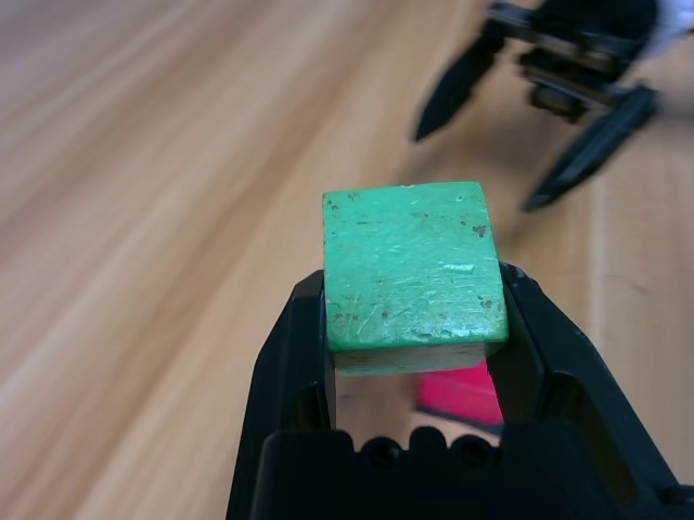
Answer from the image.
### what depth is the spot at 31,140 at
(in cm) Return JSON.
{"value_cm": 40.8}

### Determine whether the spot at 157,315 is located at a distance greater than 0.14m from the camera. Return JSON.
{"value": true}

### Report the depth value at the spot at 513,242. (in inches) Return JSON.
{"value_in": 10.9}

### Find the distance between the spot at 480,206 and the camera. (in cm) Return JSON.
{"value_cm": 10.0}

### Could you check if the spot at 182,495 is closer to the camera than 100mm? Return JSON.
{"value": false}

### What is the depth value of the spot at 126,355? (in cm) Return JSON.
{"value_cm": 25.2}

